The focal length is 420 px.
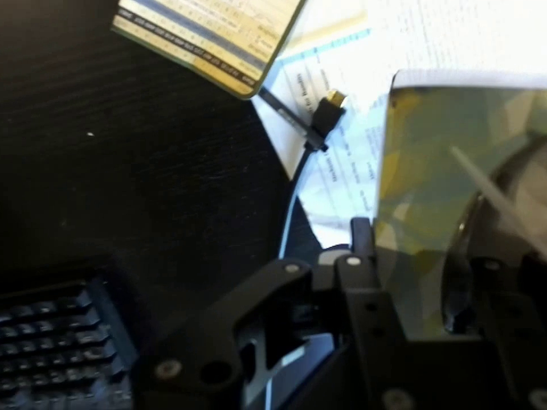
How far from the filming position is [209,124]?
328 mm

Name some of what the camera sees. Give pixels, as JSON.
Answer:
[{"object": "black cable plug", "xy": [326, 117]}]

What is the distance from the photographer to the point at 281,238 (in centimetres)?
36.7

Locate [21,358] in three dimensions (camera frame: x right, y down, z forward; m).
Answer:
(-0.244, 0.150, 0.421)

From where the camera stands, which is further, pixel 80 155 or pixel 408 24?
pixel 80 155

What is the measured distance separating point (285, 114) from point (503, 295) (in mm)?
222

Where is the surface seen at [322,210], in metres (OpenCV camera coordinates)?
(0.041, 0.005, 0.352)

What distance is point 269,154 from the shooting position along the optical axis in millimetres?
335

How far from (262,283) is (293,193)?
0.229 m

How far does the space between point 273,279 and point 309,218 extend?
0.800ft

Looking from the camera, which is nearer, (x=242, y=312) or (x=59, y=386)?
(x=242, y=312)

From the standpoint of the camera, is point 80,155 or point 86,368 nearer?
point 80,155

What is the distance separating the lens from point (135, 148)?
1.126 ft

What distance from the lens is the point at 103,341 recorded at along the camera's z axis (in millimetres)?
406

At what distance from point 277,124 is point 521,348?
261mm

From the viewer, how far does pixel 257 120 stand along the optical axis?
0.323m

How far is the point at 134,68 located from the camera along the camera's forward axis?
12.32 inches

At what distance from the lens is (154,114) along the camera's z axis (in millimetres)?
328
